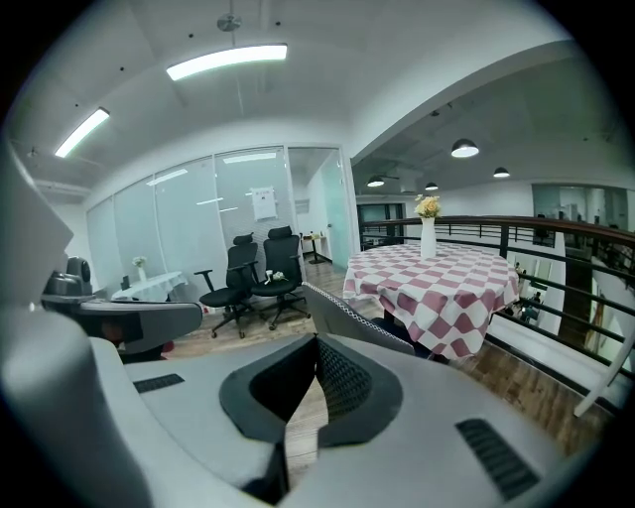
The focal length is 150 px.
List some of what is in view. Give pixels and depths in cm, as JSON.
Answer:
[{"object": "chair", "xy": [360, 324], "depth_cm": 31.2}]

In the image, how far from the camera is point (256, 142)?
1852 mm

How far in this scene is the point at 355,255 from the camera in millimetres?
1111

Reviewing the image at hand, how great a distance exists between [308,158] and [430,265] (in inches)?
109.70

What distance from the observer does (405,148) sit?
378.8 centimetres

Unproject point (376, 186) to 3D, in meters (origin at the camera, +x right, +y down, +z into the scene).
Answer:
(2.141, -2.675, 4.963)

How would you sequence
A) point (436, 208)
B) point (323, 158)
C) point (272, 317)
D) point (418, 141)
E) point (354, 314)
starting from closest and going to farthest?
1. point (354, 314)
2. point (436, 208)
3. point (272, 317)
4. point (323, 158)
5. point (418, 141)

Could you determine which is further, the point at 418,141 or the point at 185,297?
the point at 418,141

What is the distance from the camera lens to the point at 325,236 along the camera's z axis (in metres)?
4.069

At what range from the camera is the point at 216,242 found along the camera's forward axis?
1914 mm

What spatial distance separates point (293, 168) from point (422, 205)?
284.1 centimetres

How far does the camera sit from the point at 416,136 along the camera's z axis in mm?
3093

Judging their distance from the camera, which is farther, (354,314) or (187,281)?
(187,281)

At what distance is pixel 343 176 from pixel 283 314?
2376 millimetres

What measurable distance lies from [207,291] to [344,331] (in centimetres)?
234.9

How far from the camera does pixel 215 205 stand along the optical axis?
184.1 cm

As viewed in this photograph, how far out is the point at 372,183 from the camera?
14.088ft

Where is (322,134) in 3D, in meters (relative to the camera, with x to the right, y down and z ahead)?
(0.080, -2.126, 2.116)
